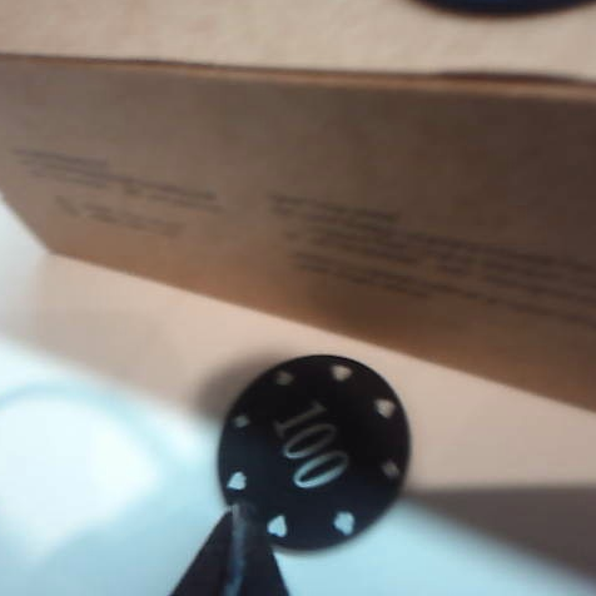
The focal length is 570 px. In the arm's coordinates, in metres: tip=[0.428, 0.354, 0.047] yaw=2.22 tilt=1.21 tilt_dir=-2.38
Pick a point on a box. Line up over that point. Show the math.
Box: pixel (452, 189)
Going straight down, the gripper lands at: (261, 532)
Error right in the picture ~ 0.042 m
Error up in the picture ~ 0.030 m
Picture right, in the arm's axes = (cos(yaw), sin(yaw)) = (cos(2.22), sin(2.22)) = (-0.605, 0.797)
Picture up, in the arm's axes = (-sin(yaw), cos(yaw)) = (-0.797, -0.605)
Move = error right * picture right + error up * picture up = 0.042 * (-0.605, 0.797) + 0.030 * (-0.797, -0.605) = (-0.049, 0.015) m
Goal = tip + move = (0.428, 0.354) + (-0.049, 0.015) = (0.379, 0.369) m
Distance to move = sqrt((-0.049)**2 + 0.015**2) = 0.051 m
Lined up before moving (within 0.02 m)? 0.051 >= 0.02, so no
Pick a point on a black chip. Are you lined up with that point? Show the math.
Black chip: pixel (316, 433)
Going straight down, the gripper lands at: (261, 532)
Error right in the picture ~ 0.010 m
Error up in the picture ~ 0.017 m
Picture right, in the arm's axes = (cos(yaw), sin(yaw)) = (cos(2.22), sin(2.22)) = (-0.605, 0.797)
Picture up, in the arm's axes = (-sin(yaw), cos(yaw)) = (-0.797, -0.605)
Move = error right * picture right + error up * picture up = 0.010 * (-0.605, 0.797) + 0.017 * (-0.797, -0.605) = (-0.020, -0.002) m
Goal = tip + move = (0.428, 0.354) + (-0.020, -0.002) = (0.408, 0.352) m
Distance to move = sqrt((-0.020)**2 + (-0.002)**2) = 0.02010 m
Lined up (within 0.02 m)? 0.02010 >= 0.02, so no
